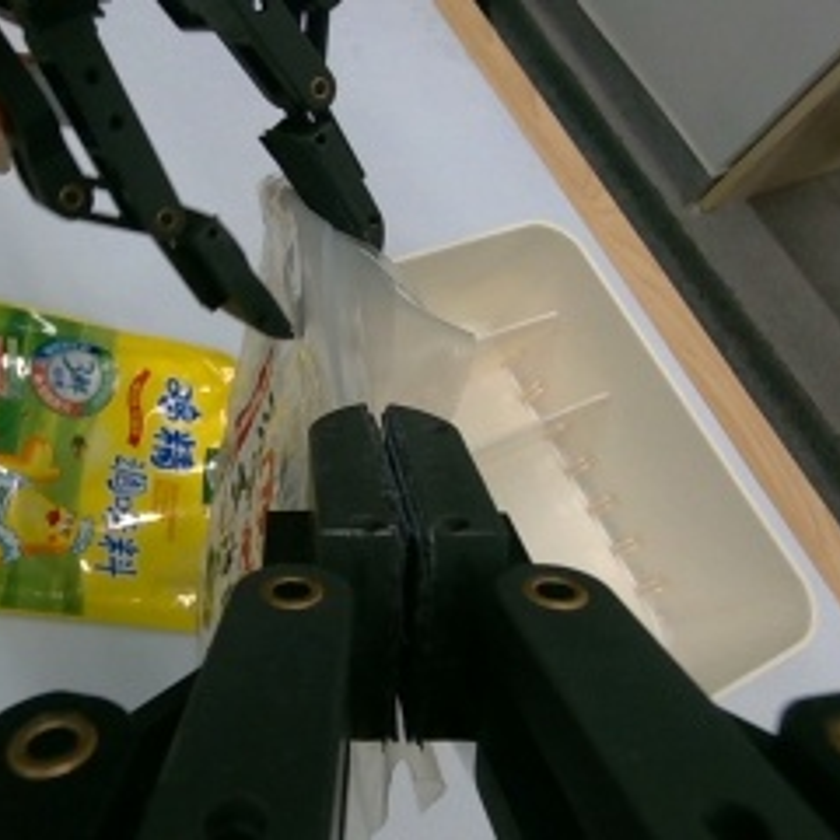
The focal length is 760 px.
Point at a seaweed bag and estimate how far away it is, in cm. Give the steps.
Position in the image: (36, 488)
Endpoints: (18, 609), (61, 318)
Apparent size = √((61 − 18)² + (609 − 318)²) = 294 px
True size ≈ 14.2 cm
Distance from the camera = focal length × true size ÷ apparent size = 760 × 14.2 ÷ 294 = 36.7 cm
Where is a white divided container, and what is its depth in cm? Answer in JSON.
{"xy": [614, 481], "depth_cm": 41.5}
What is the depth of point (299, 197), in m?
0.210
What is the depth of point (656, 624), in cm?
40.5
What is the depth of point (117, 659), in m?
0.339
